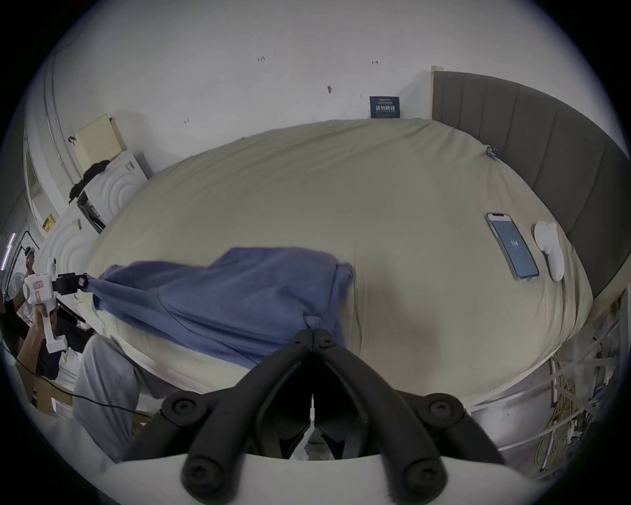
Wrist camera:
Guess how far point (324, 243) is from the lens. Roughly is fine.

Approx. 0.27 metres

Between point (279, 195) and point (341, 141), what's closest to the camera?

Point (279, 195)

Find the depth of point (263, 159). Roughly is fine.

Approx. 0.53 metres

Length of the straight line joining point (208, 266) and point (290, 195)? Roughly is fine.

Approx. 0.21 metres

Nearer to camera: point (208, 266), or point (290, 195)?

Point (208, 266)

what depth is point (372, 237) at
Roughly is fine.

Approx. 0.26 metres

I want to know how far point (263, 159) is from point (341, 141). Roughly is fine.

Approx. 0.26 metres

